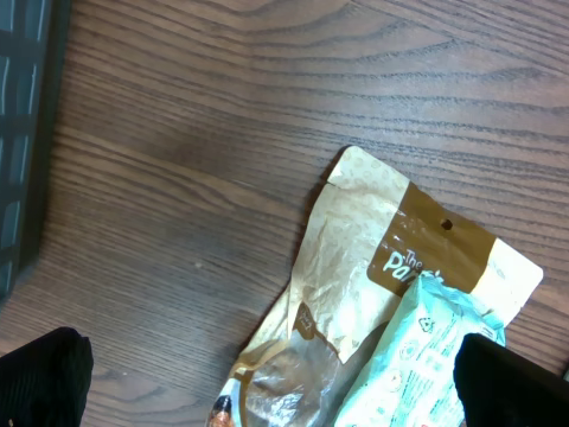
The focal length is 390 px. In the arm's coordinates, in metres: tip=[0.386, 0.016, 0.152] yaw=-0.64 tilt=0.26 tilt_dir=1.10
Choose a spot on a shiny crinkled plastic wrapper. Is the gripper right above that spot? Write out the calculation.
Shiny crinkled plastic wrapper: pixel (383, 235)
Spot straight below the gripper: (277, 219)
Error right in the picture: about 0.061 m
Error up in the picture: about -0.002 m
Picture right, in the arm's axes = (cos(yaw), sin(yaw)) = (cos(-0.64), sin(-0.64)) = (0.802, -0.597)
Picture up, in the arm's axes = (-sin(yaw), cos(yaw)) = (0.597, 0.802)
Move = error right * picture right + error up * picture up = 0.061 * (0.802, -0.597) + (-0.002) * (0.597, 0.802) = (0.048, -0.038) m
Target = tip + move = (0.386, 0.016) + (0.048, -0.038) = (0.434, -0.022) m
Distance to move = sqrt(0.048^2 + (-0.038)^2) = 0.061 m
Lined up (within 0.02 m)? 0.061 >= 0.02, so no
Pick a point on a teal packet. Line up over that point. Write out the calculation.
Teal packet: pixel (402, 395)
Spot straight below the gripper: (277, 219)
Error right in the picture: about 0.073 m
Error up in the picture: about -0.088 m
Picture right, in the arm's axes = (cos(yaw), sin(yaw)) = (cos(-0.64), sin(-0.64)) = (0.802, -0.597)
Picture up, in the arm's axes = (-sin(yaw), cos(yaw)) = (0.597, 0.802)
Move = error right * picture right + error up * picture up = 0.073 * (0.802, -0.597) + (-0.088) * (0.597, 0.802) = (0.006, -0.114) m
Target = tip + move = (0.386, 0.016) + (0.006, -0.114) = (0.392, -0.098) m
Distance to move = sqrt(0.006^2 + (-0.114)^2) = 0.114 m
Already lined up (within 0.02 m)? 0.114 >= 0.02, so no
